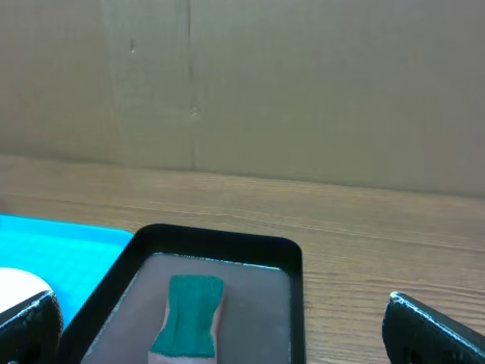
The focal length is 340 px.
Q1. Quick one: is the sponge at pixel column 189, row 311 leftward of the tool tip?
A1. Yes.

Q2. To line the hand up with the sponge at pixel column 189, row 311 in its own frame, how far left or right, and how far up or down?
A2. Left: 2.8 cm; down: 15.2 cm.

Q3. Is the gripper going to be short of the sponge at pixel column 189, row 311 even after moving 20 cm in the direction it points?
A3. No.

